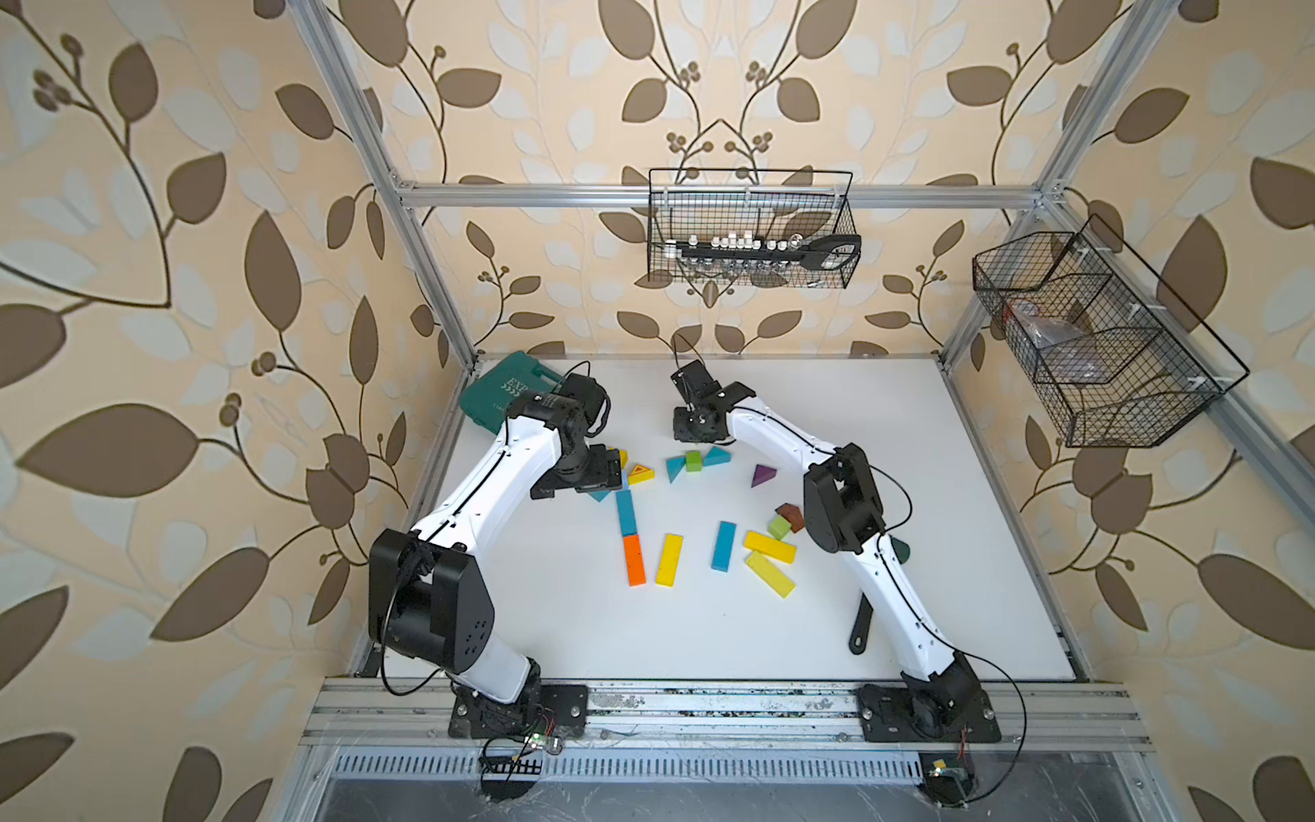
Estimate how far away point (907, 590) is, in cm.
66.6
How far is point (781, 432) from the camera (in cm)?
71.9
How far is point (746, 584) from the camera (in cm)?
88.9
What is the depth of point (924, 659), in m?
0.65
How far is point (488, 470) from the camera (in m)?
0.51
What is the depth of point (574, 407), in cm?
60.5
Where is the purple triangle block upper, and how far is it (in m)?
(760, 475), 0.994 m
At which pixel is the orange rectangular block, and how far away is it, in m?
(634, 563), 0.901 m
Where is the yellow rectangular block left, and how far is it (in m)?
(669, 559), 0.904 m
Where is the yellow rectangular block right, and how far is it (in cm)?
(755, 542), 93.0 cm
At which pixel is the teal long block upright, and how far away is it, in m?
(726, 538), 0.932 m
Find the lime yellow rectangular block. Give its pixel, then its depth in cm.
(755, 559), 90.1 cm
